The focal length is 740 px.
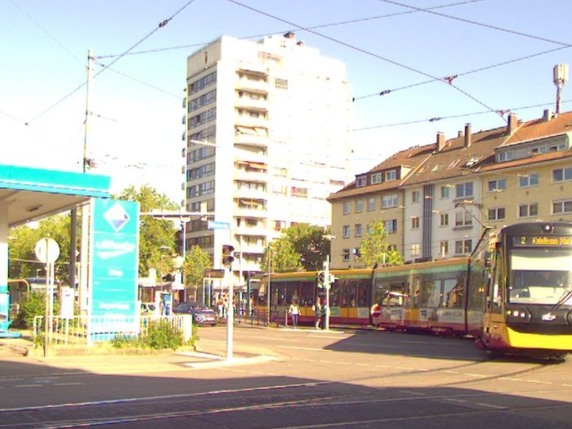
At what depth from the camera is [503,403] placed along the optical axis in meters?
9.93

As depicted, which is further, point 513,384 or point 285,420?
point 513,384

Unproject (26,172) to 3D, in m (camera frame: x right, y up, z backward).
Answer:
(-8.05, 1.24, -22.48)

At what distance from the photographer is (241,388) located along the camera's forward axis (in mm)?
10957

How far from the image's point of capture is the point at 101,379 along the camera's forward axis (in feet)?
39.9

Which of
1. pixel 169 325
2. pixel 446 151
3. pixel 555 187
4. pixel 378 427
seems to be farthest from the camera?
pixel 446 151

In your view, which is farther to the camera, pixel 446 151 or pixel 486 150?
pixel 446 151

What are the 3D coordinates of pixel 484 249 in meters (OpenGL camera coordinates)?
(5.05, -0.91, -19.57)

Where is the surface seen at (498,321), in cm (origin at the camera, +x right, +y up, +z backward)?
(530, -263, -1905)

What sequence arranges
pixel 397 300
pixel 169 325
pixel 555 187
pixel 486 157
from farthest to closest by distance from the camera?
pixel 486 157 → pixel 555 187 → pixel 397 300 → pixel 169 325

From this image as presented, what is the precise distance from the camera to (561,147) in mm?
67934

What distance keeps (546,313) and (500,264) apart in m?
1.64

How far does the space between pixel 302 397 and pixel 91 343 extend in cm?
938

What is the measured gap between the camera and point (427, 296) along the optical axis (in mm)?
33818

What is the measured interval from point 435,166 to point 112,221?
64522mm

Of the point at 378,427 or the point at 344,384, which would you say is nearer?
the point at 378,427

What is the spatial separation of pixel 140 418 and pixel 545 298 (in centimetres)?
1330

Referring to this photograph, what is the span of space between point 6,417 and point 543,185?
221 feet

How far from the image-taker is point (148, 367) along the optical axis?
15.3 meters

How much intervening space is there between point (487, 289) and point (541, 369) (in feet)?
16.1

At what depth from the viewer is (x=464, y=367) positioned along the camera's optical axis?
15.5m

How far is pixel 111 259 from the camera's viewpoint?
63.9 feet

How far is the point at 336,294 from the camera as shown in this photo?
43513 millimetres
